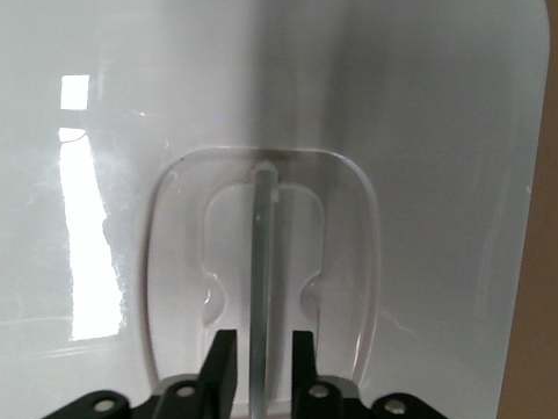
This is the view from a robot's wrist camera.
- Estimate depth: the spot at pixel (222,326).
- approx. 19.0 centimetres
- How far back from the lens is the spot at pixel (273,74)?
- approx. 16.6 centimetres
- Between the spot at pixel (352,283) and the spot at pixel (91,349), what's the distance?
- approx. 11.1 centimetres
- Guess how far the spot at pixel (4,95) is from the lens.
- approx. 15.9 centimetres
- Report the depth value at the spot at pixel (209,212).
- approx. 17.7 centimetres
